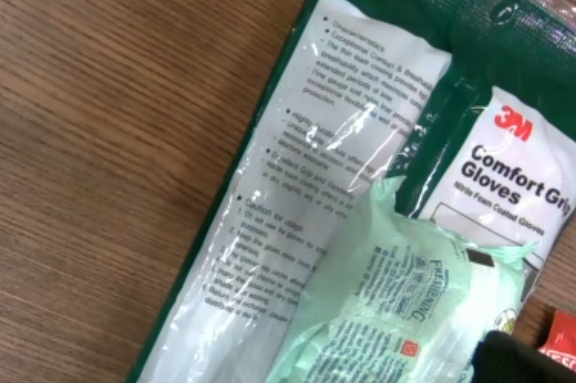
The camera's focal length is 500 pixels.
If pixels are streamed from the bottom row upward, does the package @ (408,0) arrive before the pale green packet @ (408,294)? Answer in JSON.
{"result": "no"}
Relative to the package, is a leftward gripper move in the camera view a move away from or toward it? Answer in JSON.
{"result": "away from"}
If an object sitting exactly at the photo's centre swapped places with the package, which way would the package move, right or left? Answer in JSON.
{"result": "left"}
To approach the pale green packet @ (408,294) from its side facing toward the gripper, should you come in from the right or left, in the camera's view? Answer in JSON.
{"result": "left"}
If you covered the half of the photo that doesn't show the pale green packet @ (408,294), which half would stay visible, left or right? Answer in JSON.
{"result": "right"}
